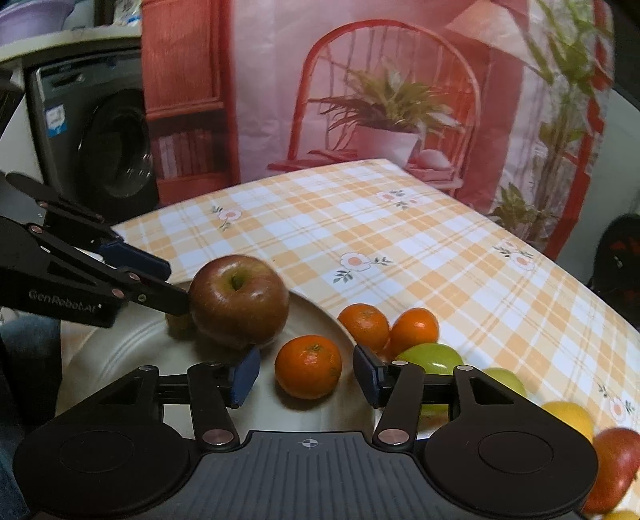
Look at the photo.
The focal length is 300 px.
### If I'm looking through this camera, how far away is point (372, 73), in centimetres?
48.5 centimetres

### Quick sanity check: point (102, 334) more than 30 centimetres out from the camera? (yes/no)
no

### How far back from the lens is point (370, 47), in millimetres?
446 millimetres

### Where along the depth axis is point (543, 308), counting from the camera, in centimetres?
24.7 centimetres

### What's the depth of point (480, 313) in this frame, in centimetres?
24.2 centimetres

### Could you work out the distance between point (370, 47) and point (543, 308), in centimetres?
54.3 centimetres

